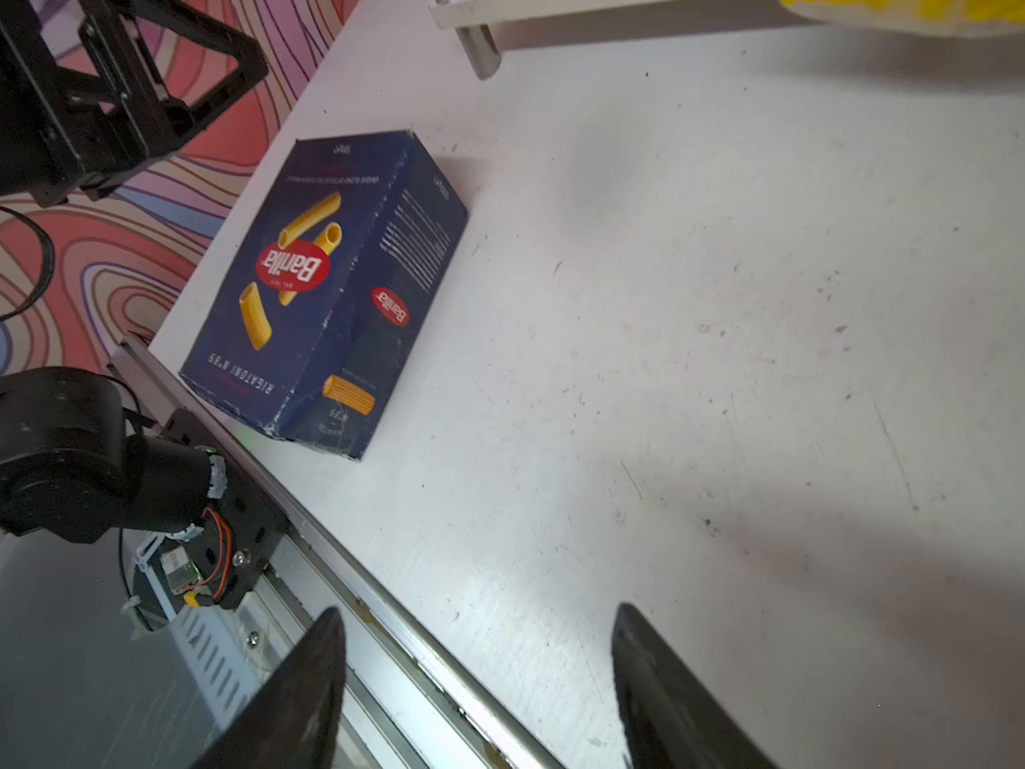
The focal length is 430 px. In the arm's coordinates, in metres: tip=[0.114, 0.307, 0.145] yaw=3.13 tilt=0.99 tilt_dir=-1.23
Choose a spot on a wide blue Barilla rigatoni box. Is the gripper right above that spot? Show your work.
Wide blue Barilla rigatoni box: at (307, 287)
Spot straight below the gripper: (598, 611)
Offset right in the picture ≈ -0.146 m
Offset up in the picture ≈ 0.175 m
Picture right, in the arm's axes = (cos(yaw), sin(yaw)) = (cos(3.13), sin(3.13)) = (-1.000, 0.012)
Picture up, in the arm's axes = (-sin(yaw), cos(yaw)) = (-0.012, -1.000)
Move = offset right * picture right + offset up * picture up = -0.146 * (-1.000, 0.012) + 0.175 * (-0.012, -1.000) = (0.144, -0.177) m
New position = tip + move = (0.114, 0.307) + (0.144, -0.177) = (0.258, 0.130) m
Distance to move = sqrt(0.144^2 + (-0.177)^2) = 0.228 m
Lined up (within 0.02 m)? 0.228 >= 0.02, so no
